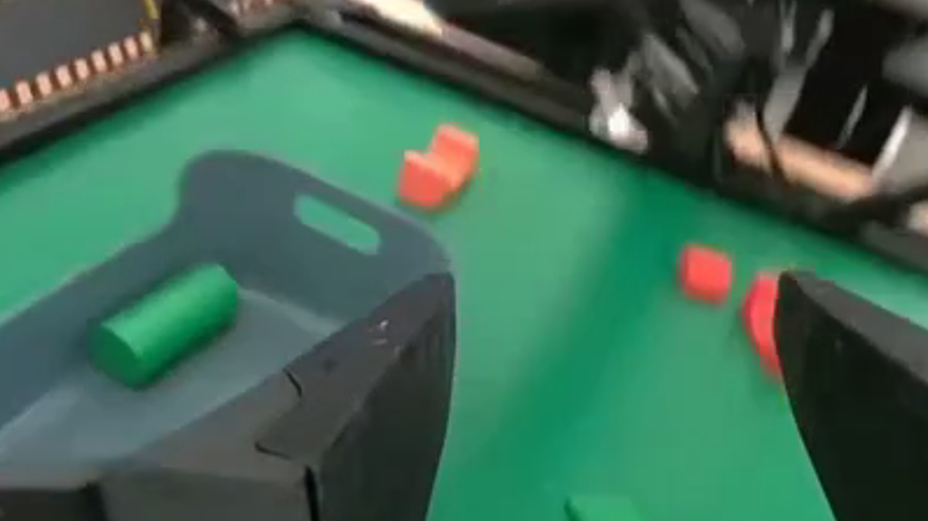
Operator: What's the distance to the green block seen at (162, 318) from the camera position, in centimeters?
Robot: Somewhere near 33.8 centimeters.
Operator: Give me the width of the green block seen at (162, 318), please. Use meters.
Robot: It measures about 0.033 meters.
